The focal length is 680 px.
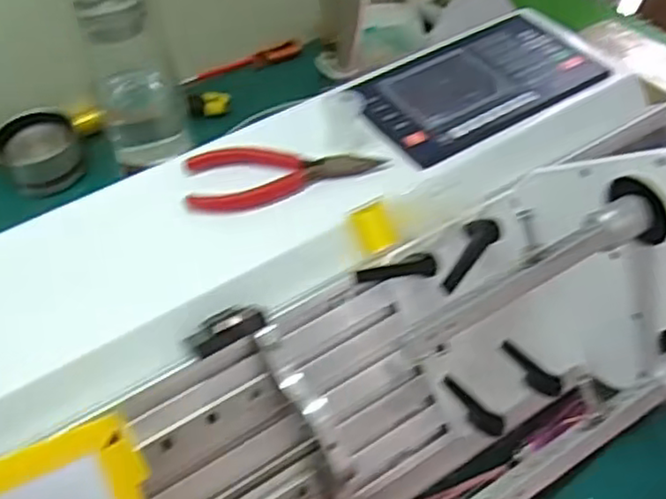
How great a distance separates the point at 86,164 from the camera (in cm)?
63.5

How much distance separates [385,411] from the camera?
38.9 centimetres

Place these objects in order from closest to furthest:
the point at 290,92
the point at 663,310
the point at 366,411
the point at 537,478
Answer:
the point at 537,478
the point at 663,310
the point at 366,411
the point at 290,92

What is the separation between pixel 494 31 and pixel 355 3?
108 millimetres

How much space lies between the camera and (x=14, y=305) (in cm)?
41.3

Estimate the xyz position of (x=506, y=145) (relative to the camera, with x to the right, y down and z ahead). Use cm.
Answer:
(11.2, -6.7, 44.1)

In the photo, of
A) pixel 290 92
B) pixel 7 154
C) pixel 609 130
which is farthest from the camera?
pixel 290 92

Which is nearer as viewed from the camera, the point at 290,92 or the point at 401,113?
the point at 401,113

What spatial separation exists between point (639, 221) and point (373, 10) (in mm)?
524

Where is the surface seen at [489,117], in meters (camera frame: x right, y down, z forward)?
(0.103, -0.088, 0.453)

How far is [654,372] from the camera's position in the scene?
1.121 ft

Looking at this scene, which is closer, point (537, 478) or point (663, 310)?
point (537, 478)

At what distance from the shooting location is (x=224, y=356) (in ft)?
1.134

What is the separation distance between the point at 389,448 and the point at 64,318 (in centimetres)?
22.1

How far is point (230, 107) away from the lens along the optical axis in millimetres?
695

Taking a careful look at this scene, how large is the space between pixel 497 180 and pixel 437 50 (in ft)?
0.469

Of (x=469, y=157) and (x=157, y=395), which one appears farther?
(x=469, y=157)

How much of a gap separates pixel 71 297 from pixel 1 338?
4.9cm

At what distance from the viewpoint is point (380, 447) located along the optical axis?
15.25 inches

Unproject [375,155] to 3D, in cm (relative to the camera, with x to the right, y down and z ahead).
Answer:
(2.7, -6.0, 43.3)

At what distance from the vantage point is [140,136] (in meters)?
0.604

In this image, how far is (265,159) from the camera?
43.2 cm

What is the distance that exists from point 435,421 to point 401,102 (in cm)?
21.4
